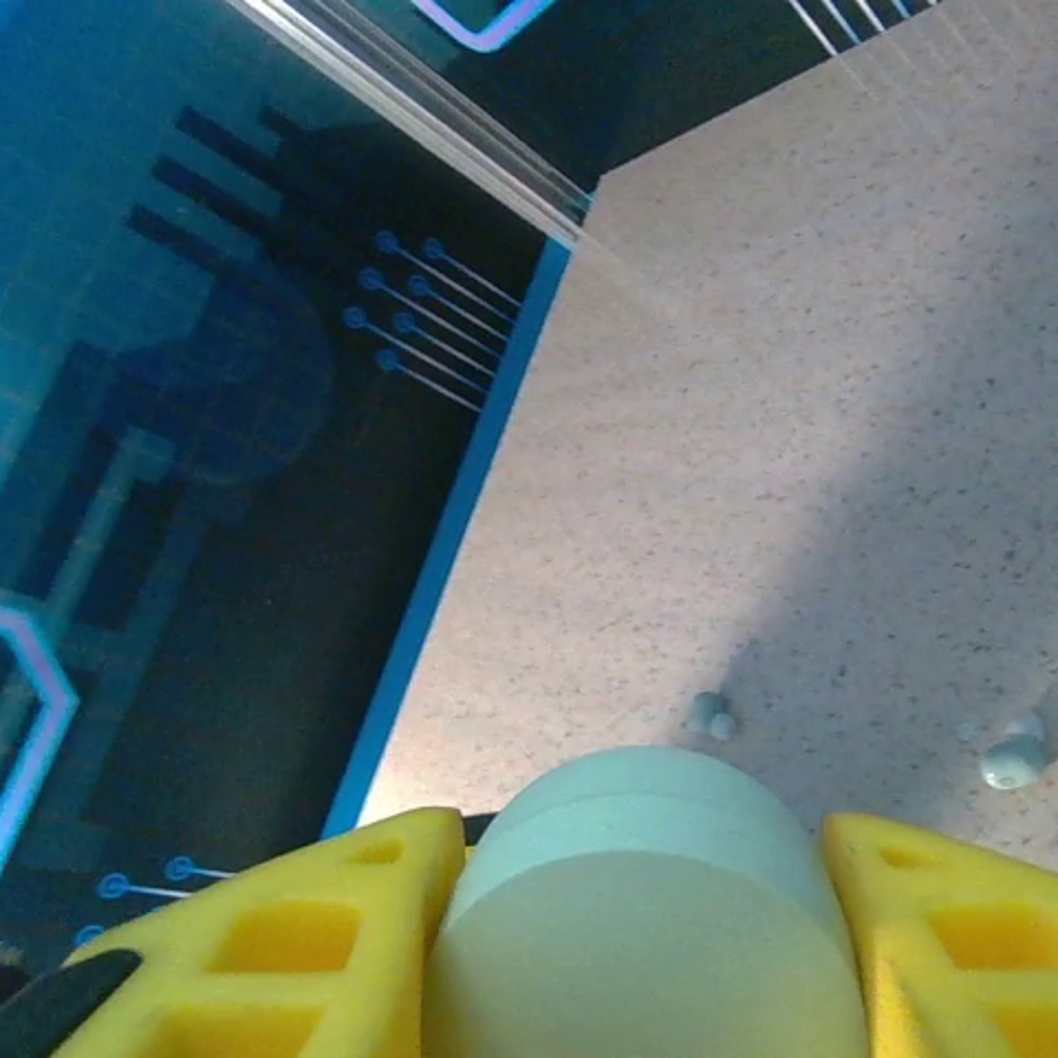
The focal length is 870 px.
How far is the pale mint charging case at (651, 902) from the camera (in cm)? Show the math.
Real span ≈ 3.3 cm
Opposite edges: (452, 902), (838, 902)
Span in the image = 838 − 452 = 386 px
Depth = focal length × real span / span in the image = 870 × 3.3 / 386 = 7.4 cm
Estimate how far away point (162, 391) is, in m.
0.62
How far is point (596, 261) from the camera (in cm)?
71.5
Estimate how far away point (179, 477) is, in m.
0.63
